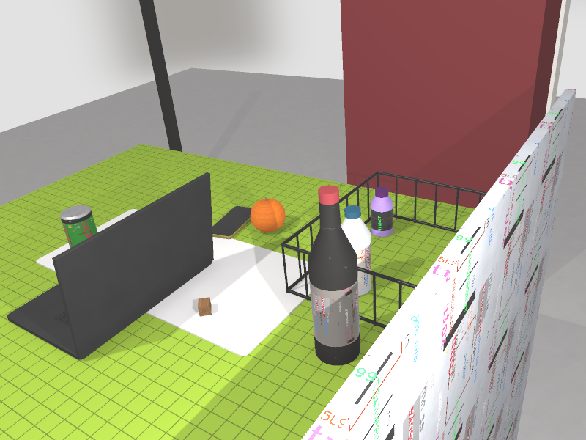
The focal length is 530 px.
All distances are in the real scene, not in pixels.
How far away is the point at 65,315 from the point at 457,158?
5.047ft

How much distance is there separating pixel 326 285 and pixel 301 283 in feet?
0.931

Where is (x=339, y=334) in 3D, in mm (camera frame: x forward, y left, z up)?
(839, -73, -180)

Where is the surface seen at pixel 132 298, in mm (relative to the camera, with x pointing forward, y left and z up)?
(984, 298, -146)

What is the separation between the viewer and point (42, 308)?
3.466 feet

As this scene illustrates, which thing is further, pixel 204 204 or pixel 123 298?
pixel 204 204

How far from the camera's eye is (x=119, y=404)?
0.837 metres

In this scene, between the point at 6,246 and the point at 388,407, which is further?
the point at 6,246

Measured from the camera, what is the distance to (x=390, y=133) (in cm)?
216.3

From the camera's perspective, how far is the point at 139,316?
1020mm

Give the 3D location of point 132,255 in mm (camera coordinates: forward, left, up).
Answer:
(945, 285, -63)

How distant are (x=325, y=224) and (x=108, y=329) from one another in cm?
46.4

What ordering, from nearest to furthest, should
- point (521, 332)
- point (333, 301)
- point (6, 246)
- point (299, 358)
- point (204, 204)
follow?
point (333, 301), point (299, 358), point (204, 204), point (521, 332), point (6, 246)

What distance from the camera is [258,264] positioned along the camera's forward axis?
115.4 centimetres

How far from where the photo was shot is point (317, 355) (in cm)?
88.9

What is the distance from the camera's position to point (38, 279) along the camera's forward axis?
1.179m

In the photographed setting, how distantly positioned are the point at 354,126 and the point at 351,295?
1.528 metres

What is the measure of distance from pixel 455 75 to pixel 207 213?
122.7 cm

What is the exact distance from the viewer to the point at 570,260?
8.269ft

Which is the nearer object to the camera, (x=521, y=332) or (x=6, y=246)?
(x=521, y=332)

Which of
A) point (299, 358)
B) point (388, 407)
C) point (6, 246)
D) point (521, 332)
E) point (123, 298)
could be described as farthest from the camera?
point (6, 246)

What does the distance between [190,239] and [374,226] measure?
0.416 m

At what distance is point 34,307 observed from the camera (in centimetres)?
106.1
